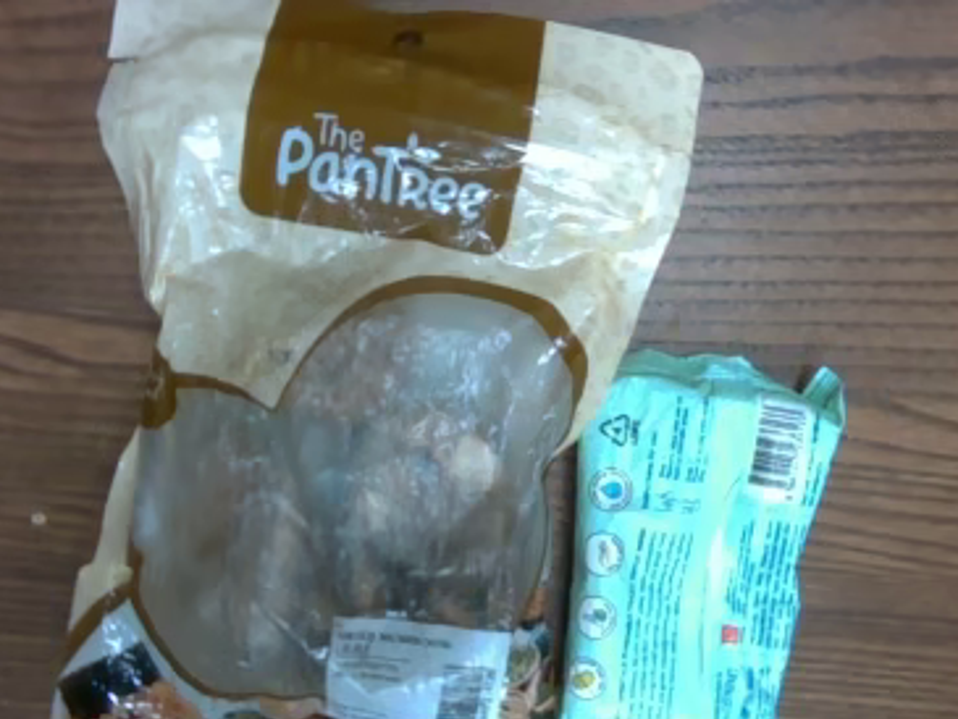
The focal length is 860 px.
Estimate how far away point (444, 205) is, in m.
0.223
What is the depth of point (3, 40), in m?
0.225
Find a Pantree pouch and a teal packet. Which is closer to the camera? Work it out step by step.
Pantree pouch: at (405, 171), depth: about 21.7 cm
Teal packet: at (707, 444), depth: about 24.8 cm
Compare the depths: 21.7 < 24.8
Closer: Pantree pouch
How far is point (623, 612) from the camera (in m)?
0.252
